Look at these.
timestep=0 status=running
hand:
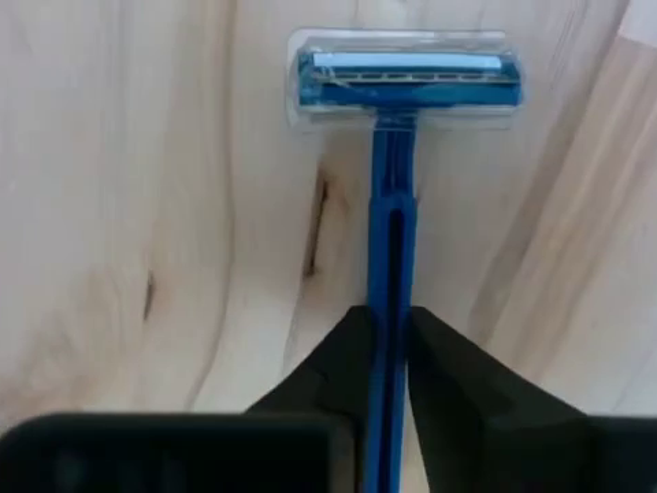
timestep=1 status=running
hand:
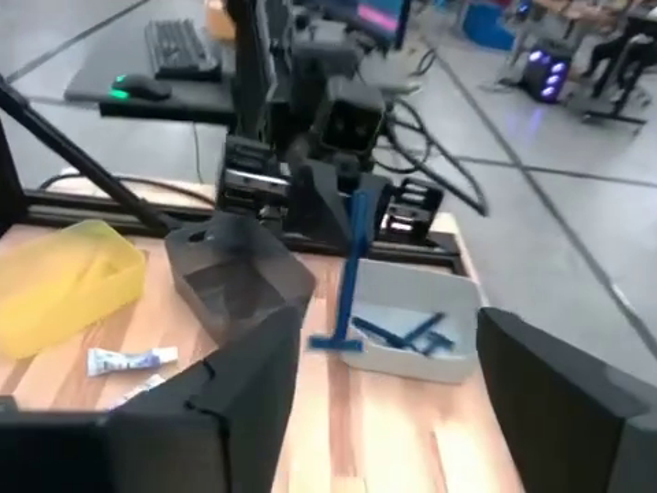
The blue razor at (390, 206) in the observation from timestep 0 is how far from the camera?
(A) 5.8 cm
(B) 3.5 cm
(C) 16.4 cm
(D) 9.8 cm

D

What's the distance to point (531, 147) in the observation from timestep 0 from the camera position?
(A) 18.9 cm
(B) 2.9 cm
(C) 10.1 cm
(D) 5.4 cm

C

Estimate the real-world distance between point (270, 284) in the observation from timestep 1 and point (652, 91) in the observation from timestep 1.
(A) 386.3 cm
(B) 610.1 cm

B

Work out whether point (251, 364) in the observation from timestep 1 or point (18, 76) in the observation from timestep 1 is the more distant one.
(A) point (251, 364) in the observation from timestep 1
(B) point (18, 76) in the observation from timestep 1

B

